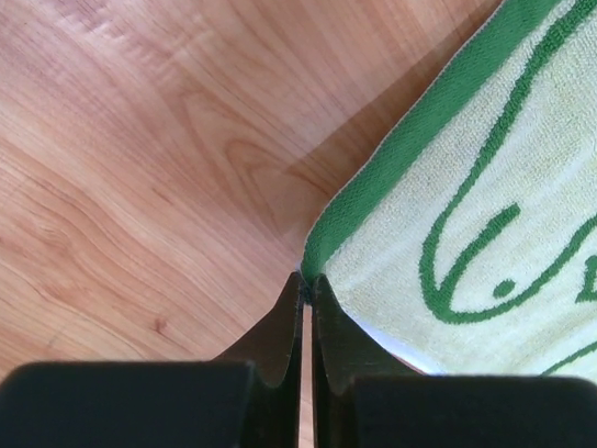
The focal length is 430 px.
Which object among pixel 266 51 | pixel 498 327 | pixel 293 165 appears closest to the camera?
pixel 266 51

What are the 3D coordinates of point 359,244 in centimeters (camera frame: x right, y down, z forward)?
(2.4, 0.8, 17.1)

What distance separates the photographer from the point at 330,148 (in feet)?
0.490

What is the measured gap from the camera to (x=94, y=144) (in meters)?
0.135

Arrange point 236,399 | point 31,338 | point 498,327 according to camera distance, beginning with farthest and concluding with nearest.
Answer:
1. point 498,327
2. point 31,338
3. point 236,399

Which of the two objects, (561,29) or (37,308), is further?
(37,308)

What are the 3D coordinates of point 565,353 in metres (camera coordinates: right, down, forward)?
(0.154, 0.074, 0.238)

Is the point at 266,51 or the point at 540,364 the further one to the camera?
the point at 540,364

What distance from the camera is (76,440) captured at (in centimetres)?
3.0

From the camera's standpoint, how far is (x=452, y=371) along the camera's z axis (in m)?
0.227

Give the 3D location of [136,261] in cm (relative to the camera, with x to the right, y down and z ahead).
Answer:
(-6.0, 1.4, 16.0)

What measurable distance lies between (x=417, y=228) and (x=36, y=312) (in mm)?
152

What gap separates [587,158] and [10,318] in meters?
0.235

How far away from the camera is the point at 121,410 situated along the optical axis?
31mm

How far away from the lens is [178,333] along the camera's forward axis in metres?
0.183

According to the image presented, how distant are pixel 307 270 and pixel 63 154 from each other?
0.293 ft

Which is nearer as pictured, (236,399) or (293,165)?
(236,399)

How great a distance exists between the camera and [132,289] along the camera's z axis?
167 mm

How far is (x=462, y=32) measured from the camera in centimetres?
13.6

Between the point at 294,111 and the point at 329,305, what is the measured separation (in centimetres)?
6.5

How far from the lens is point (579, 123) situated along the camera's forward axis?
0.523ft

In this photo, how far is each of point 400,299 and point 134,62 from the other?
0.140 m

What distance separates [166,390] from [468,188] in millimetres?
157
